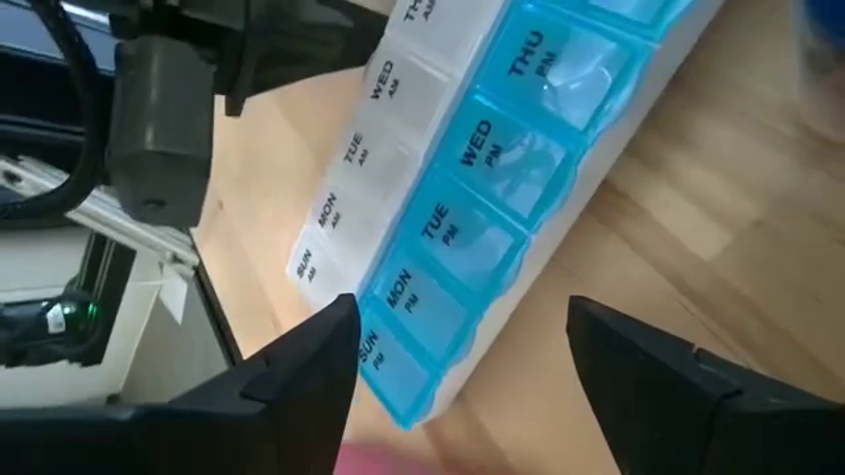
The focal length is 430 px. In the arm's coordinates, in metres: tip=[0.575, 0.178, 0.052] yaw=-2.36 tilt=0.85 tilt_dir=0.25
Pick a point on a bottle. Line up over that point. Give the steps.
Bottle: pixel (813, 106)
Where the gripper would land: (511, 307)
Gap right in the image ~ 0.065 m
Gap up in the image ~ 0.051 m
Image right, in the arm's axes = (cos(yaw), sin(yaw)) = (cos(-2.36), sin(-2.36)) = (-0.710, -0.704)
Image up, in the arm's axes = (-sin(yaw), cos(yaw)) = (0.704, -0.710)
Move = gap right * image right + gap up * image up = 0.065 * (-0.710, -0.704) + 0.051 * (0.704, -0.710) = (-0.010, -0.082) m
Goal = tip + move = (0.575, 0.178) + (-0.010, -0.082) = (0.565, 0.096) m
Length of the move = sqrt((-0.010)**2 + (-0.082)**2) = 0.083 m
Lined up before moving (within 0.02 m)? 0.083 >= 0.02, so no
